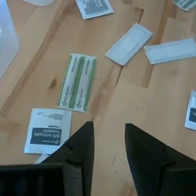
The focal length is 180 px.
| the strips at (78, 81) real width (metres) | 0.040 |
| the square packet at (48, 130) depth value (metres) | 0.221 |
